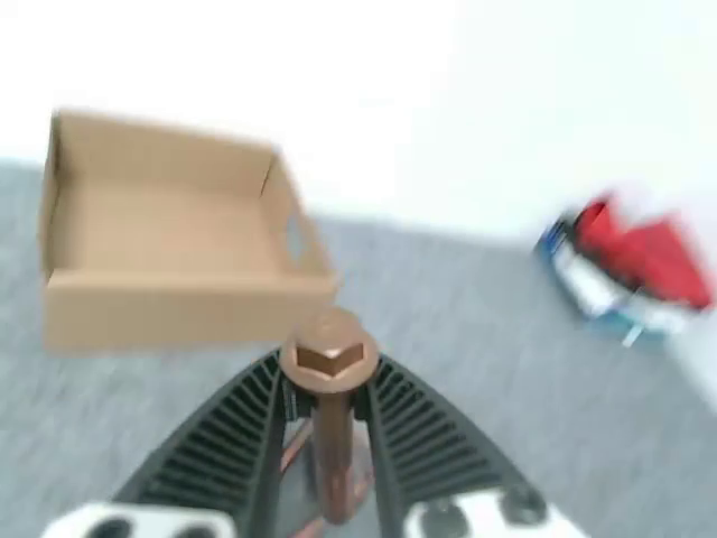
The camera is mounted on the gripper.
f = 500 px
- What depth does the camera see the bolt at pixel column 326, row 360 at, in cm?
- 10.5 cm.
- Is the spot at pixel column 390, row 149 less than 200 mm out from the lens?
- No.
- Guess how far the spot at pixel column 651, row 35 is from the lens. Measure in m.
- 0.530 m.
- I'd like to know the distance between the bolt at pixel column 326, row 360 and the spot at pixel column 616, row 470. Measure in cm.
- 47.0 cm.
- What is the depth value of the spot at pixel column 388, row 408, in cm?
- 10.0 cm.
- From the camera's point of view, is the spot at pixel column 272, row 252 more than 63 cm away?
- No.
